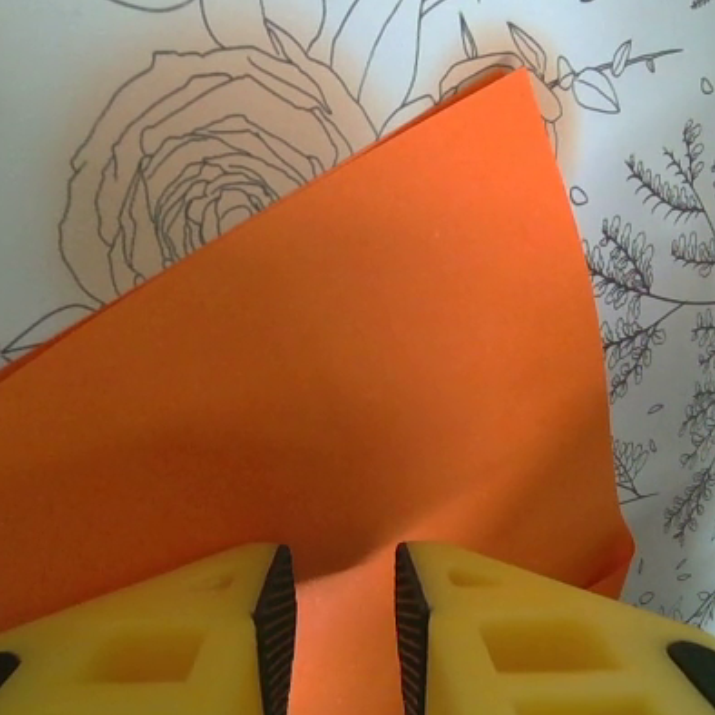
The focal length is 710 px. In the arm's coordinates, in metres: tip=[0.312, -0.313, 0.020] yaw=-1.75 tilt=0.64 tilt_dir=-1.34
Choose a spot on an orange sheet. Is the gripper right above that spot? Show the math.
Orange sheet: at (289, 403)
Going straight down, the gripper lands at: (325, 558)
Error right in the image ≈ -0.006 m
Error up in the image ≈ 0.024 m
Image right, in the arm's axes = (cos(yaw), sin(yaw)) = (cos(-1.75), sin(-1.75)) = (-0.178, -0.984)
Image up, in the arm's axes = (-sin(yaw), cos(yaw)) = (0.984, -0.178)
Move = error right × image right + error up × image up = -0.006 × (-0.178, -0.984) + 0.024 × (0.984, -0.178) = (0.025, 0.002) m
Goal = tip + move = (0.312, -0.313) + (0.025, 0.002) = (0.337, -0.311) m
Distance to move = √(0.025² + 0.002²) = 0.025 m
Lined up (within 0.02 m)? 0.025 ≥ 0.02, so no
